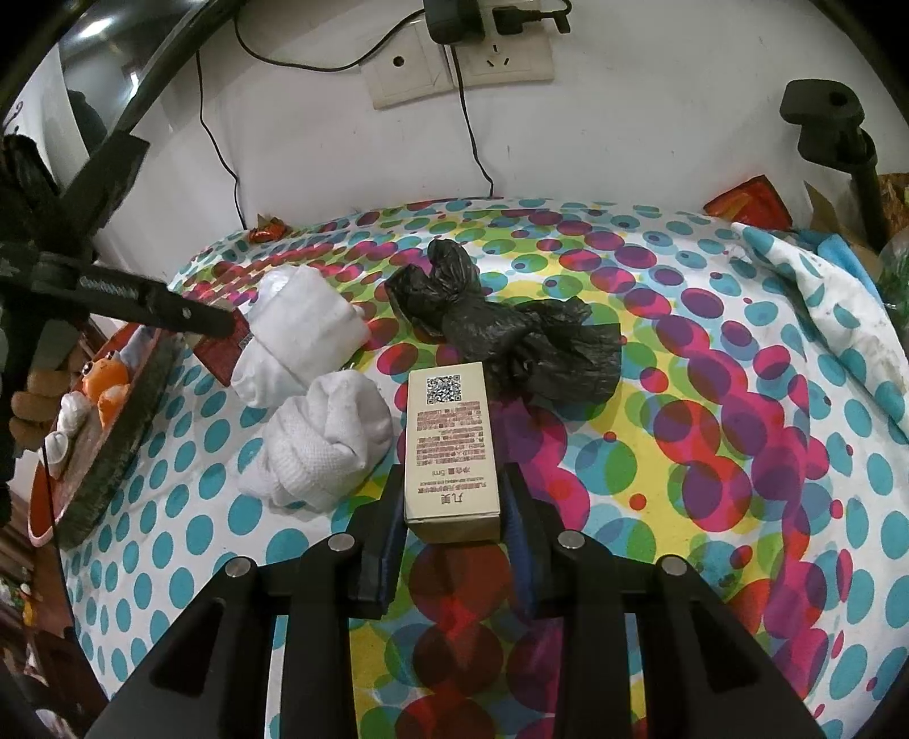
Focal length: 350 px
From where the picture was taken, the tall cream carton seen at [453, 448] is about 0.11 m away.
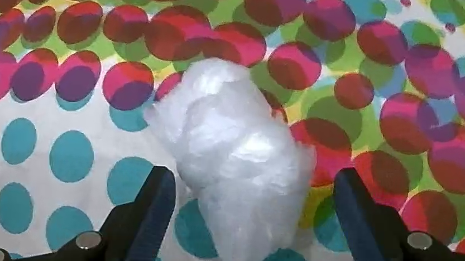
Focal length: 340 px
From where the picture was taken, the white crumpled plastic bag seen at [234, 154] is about 0.10 m away.
